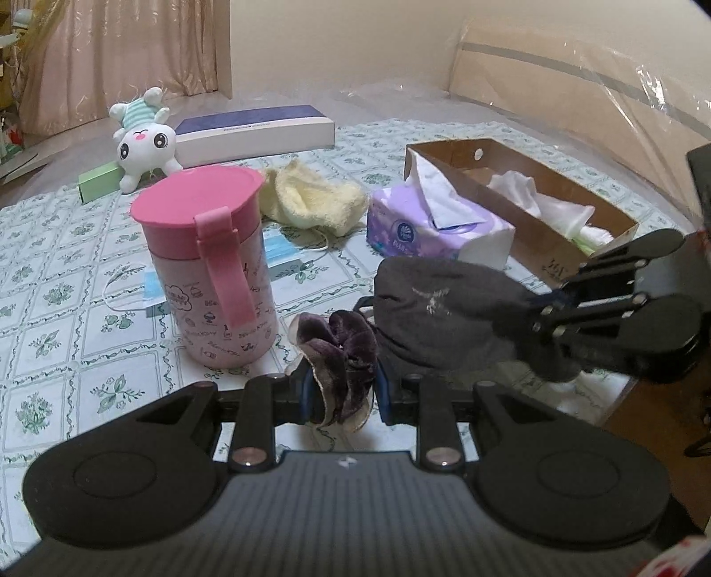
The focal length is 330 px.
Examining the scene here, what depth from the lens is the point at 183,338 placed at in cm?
23.9

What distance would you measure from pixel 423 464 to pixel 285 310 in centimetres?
25.4

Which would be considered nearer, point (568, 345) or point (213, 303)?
point (568, 345)

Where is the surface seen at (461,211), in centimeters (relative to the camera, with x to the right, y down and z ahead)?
(10.7, -6.5, 29.4)

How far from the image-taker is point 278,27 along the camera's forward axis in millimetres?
1097

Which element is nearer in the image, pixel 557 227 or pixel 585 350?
pixel 585 350

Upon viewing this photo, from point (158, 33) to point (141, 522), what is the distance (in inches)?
89.97

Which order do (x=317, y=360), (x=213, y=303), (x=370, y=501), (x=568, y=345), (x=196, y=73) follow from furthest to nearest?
(x=196, y=73) → (x=213, y=303) → (x=568, y=345) → (x=317, y=360) → (x=370, y=501)

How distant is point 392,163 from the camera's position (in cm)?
59.3

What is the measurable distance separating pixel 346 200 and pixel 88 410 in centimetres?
33.8

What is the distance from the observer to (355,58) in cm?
132.9

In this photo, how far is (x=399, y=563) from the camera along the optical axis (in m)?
0.034

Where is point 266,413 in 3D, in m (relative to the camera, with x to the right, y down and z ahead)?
(-0.020, 0.033, 0.076)

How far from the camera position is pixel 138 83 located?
145.1 centimetres

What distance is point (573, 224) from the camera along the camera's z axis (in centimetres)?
37.5

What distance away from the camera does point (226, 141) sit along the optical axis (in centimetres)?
58.0

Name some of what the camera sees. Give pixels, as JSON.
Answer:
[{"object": "purple scrunchie", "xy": [337, 350]}]

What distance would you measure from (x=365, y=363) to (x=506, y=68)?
177.3cm
